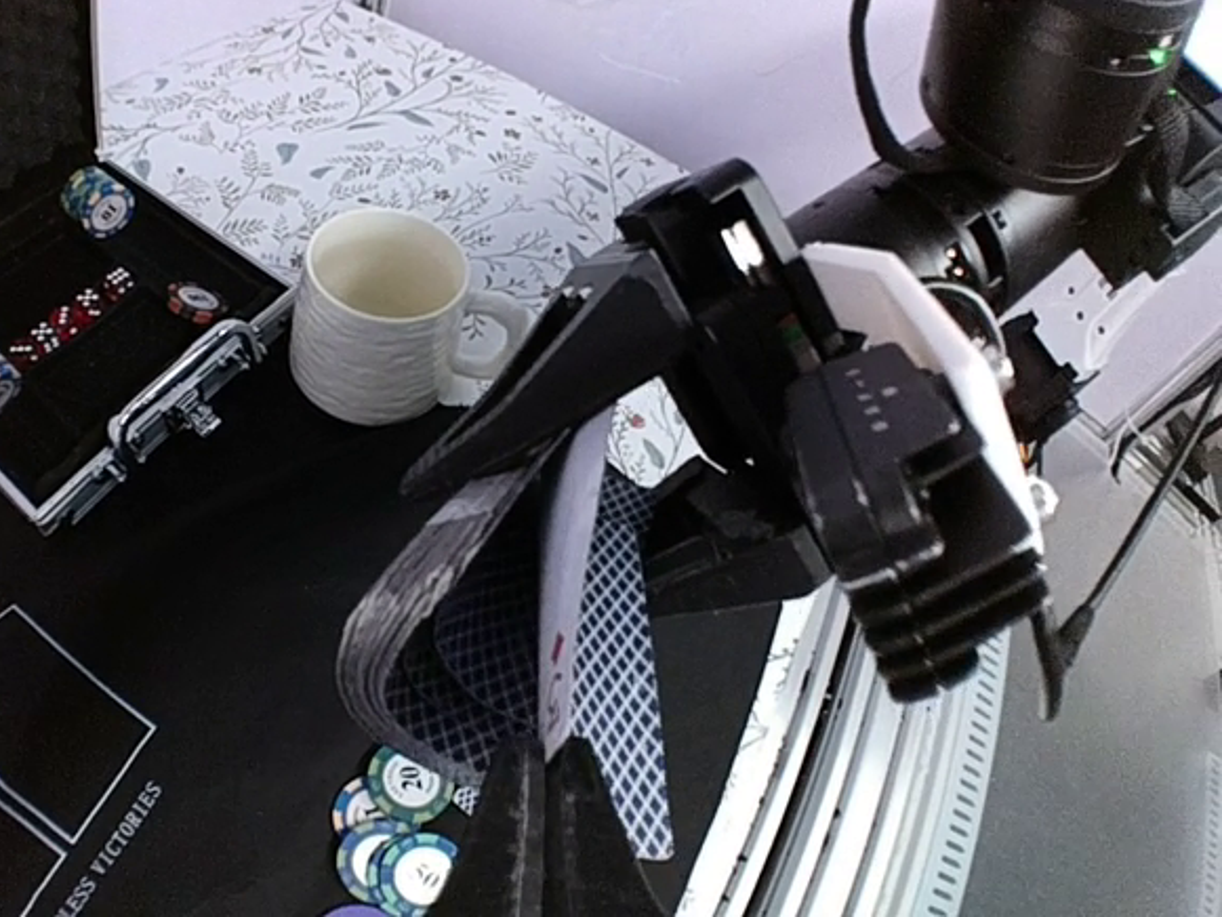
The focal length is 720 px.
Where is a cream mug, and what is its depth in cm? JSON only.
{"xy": [383, 295], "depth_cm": 40.6}
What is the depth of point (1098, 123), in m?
0.111
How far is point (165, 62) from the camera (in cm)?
56.4
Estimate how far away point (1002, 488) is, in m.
0.071
